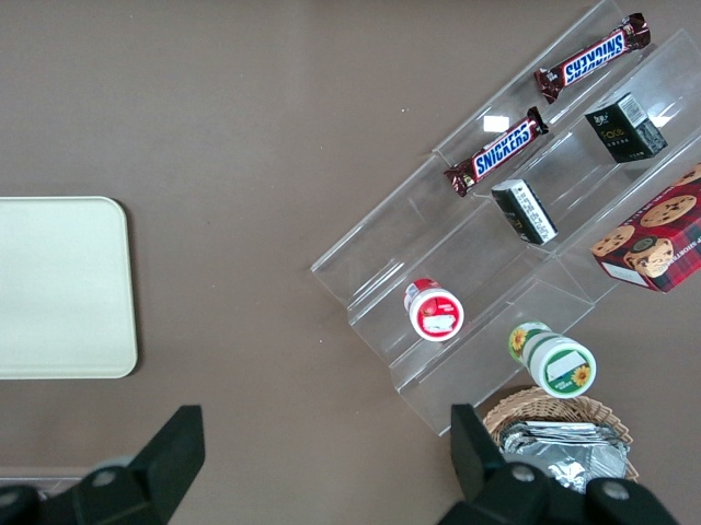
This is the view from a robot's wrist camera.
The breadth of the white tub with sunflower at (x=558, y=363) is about 4.9 centimetres.
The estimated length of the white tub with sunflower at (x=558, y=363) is 9.6 centimetres.
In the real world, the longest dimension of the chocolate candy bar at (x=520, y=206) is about 7.4 centimetres.
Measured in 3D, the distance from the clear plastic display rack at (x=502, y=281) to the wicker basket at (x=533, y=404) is 18.2 centimetres.
